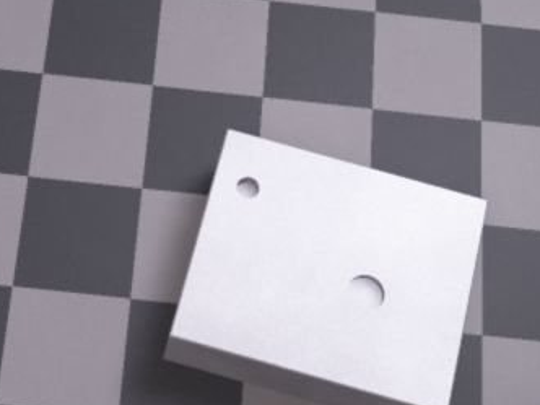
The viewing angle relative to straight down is 21 degrees.
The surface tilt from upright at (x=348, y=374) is 89 degrees.
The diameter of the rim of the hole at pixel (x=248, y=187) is 7mm.
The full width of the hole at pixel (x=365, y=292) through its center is 10mm.
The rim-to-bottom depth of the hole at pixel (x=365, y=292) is 3mm.
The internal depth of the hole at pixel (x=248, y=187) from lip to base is 5mm.
